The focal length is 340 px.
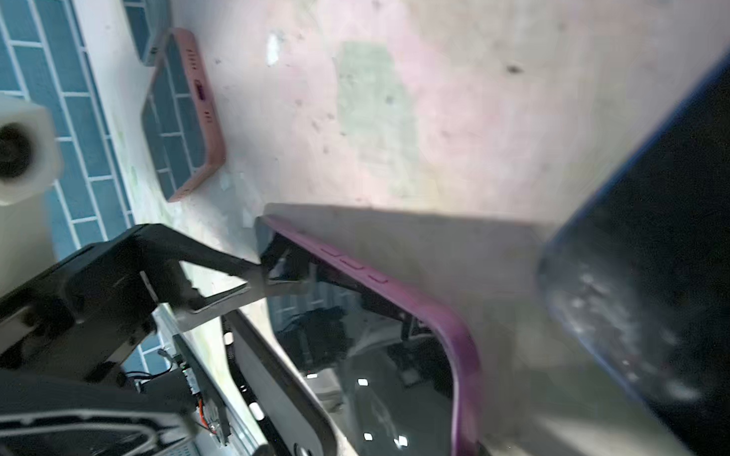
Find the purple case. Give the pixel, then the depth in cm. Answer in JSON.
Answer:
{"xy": [458, 368], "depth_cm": 8.1}

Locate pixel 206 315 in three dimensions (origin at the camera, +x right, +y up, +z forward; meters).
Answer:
(-0.092, -0.049, 0.190)

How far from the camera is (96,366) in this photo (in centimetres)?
15.3

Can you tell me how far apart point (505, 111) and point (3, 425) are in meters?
0.158

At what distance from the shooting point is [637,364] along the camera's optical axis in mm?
62

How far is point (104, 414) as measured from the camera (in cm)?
9.7

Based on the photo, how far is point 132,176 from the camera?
0.508 m

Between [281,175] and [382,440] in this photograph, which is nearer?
[382,440]

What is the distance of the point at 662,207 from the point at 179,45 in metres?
0.232

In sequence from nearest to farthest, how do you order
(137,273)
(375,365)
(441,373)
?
(441,373), (375,365), (137,273)

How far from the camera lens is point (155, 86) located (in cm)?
25.4

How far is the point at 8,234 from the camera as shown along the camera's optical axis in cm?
13.7

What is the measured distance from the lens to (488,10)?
0.262 ft

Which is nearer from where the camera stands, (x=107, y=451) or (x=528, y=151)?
(x=528, y=151)

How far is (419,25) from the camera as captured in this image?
0.307 ft

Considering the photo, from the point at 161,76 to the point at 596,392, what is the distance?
0.284 metres

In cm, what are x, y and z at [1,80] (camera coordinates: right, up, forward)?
(-53.3, 19.8, 51.7)
